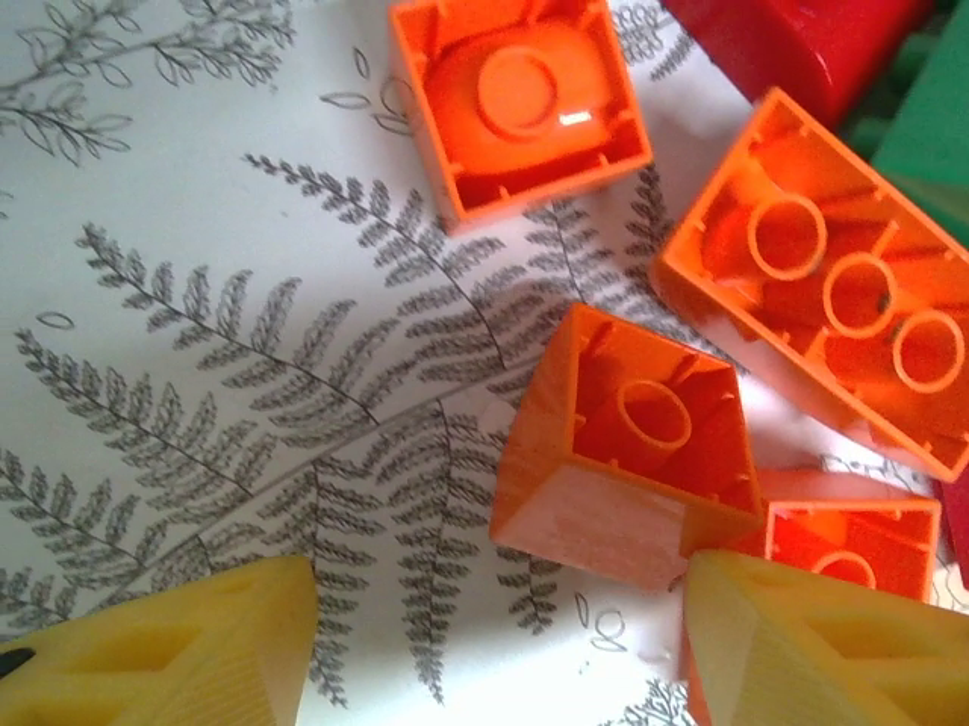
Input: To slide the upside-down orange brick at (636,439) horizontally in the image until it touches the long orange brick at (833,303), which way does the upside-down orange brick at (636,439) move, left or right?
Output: right
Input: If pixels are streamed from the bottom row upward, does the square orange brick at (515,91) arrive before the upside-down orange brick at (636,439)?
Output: no
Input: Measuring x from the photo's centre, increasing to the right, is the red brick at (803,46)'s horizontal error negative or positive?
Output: positive
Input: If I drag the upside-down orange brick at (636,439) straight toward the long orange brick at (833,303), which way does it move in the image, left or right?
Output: right
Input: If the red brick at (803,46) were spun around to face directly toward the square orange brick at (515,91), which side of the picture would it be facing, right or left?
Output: left
